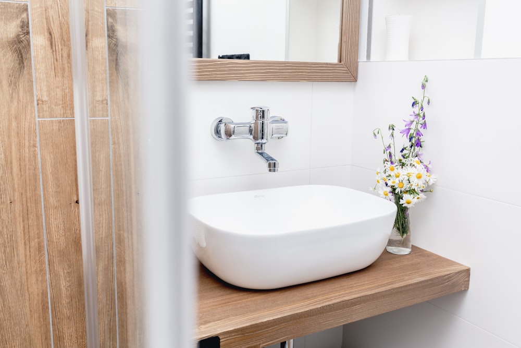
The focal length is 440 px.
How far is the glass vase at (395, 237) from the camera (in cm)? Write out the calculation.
Edge pixels: (406, 209), (406, 254)
Actual size: about 13.2 cm
Apparent size = 254 - 209 = 45 px
Depth = focal length * actual size / apparent size = 440 * 13.2 / 45 = 129.1 cm
